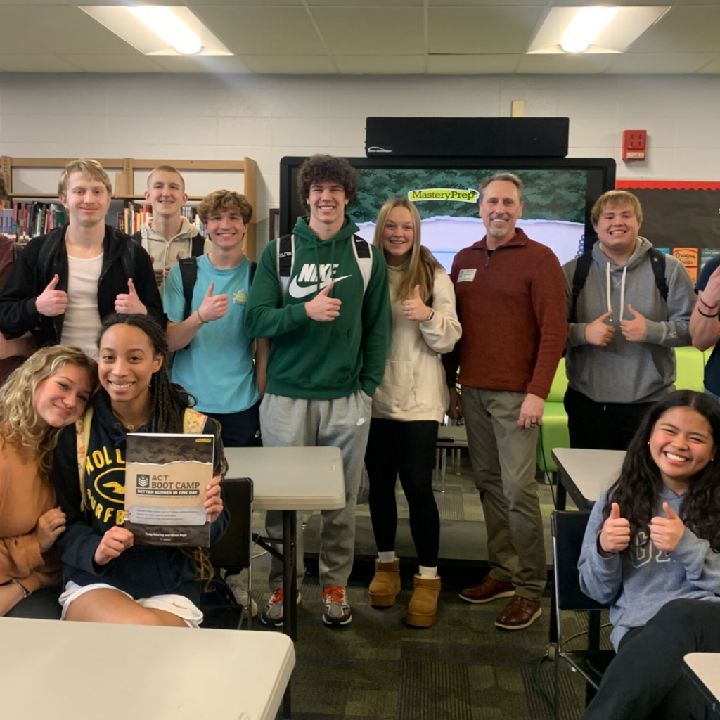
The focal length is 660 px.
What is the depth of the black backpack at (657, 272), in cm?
248.0
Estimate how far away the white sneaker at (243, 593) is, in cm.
239.1
